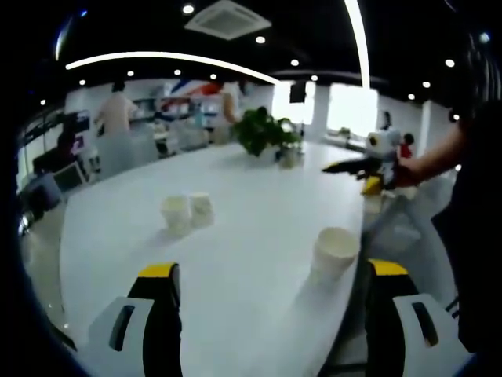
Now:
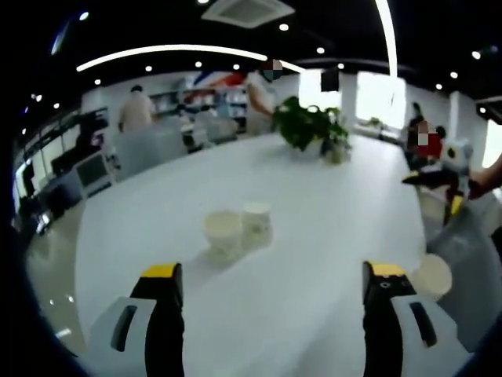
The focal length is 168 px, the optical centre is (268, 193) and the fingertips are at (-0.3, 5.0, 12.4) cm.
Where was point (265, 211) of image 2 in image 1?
[206, 195]
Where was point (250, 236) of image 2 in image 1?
[196, 216]
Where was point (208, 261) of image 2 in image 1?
[164, 237]
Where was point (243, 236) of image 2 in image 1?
[191, 220]
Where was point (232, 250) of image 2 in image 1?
[180, 225]
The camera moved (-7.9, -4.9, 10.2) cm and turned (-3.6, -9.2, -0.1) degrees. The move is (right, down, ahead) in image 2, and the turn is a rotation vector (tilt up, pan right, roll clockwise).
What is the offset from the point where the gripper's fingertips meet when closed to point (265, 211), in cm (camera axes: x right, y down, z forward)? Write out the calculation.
In image 1: (206, 195)
Lens distortion: too large to triangulate
Depth by eye ≈ 29.7 cm
Right of the camera = (x − centre x) × depth ÷ focal length = (265 − 268) × 29.7 ÷ 168 = -0.5 cm
Down from the camera = (y − centre y) × depth ÷ focal length = (211 − 193) × 29.7 ÷ 168 = 3.2 cm
From the fingertips = (right, down, depth) − fingertips = (-0.5, 3.2, 29.7) − (-0.3, 5.0, 12.4) = (-0.2, -1.8, 17.3) cm
Between the fingers? no
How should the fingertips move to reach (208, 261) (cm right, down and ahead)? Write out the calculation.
In image 1: (164, 237)
Lens distortion: noticeable, but triangulation still works here
Corrected for the turn = (164, 237) rotated by (3.6, 9.2, 0.1) degrees = (199, 223)
Parallax in y = 223 − 261 = -38 px
Pixels from centre = 223 − 193 = 30 px
Depth = (focal length × move down − pixels from centre × move ahead) ÷ parallax = (168 × (-4.9) − 30 × 10.2) ÷ (-38) = (-823.2 − 306) ÷ (-38) = -1129.2 ÷ (-38) = 29.7 cm
Right of the camera ≈ -11.9 cm
Down from the camera ≈ 13.6 cm
From the fingertips = (right, down, depth) − fingertips = (-11.9, 13.6, 29.7) − (-0.3, 5.0, 12.4) = (-11.6, 8.6, 17.3) cm
Between the fingers? no
